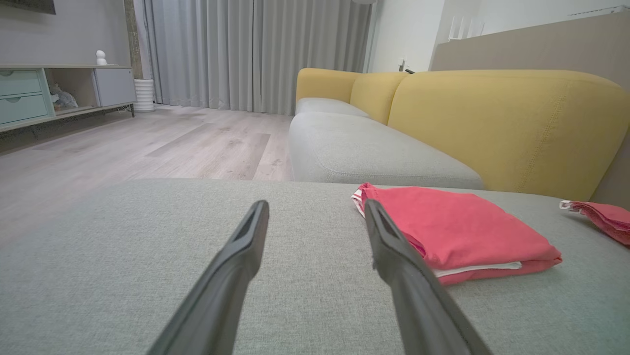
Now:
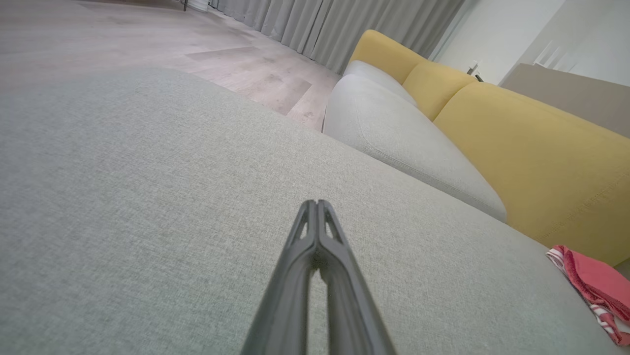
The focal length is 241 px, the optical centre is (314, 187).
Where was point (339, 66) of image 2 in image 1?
[290, 109]
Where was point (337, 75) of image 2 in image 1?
[291, 116]
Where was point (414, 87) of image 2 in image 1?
[360, 100]
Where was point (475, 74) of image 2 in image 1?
[405, 68]
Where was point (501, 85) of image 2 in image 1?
[430, 69]
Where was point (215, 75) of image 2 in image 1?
[179, 162]
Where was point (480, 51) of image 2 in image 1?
[401, 48]
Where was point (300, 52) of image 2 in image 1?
[251, 110]
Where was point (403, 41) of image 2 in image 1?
[335, 66]
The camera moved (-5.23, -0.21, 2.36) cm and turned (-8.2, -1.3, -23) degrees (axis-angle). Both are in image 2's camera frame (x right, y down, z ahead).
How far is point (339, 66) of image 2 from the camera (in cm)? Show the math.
Same point in image 1: (290, 109)
Lens distortion: small
With the camera's turn undone = (290, 109) rotated by (8.2, 1.3, 23) degrees = (336, 67)
Shift in x = 336 - 339 = -3 px, too small to triangulate
Depth ≈ 340.2 cm
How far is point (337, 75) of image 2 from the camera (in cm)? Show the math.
Same point in image 1: (291, 116)
Lens distortion: small
With the camera's turn undone = (291, 116) rotated by (8.2, 1.3, 23) degrees = (334, 75)
Shift in x = 334 - 337 = -3 px, too small to triangulate
Depth ≈ 329.5 cm
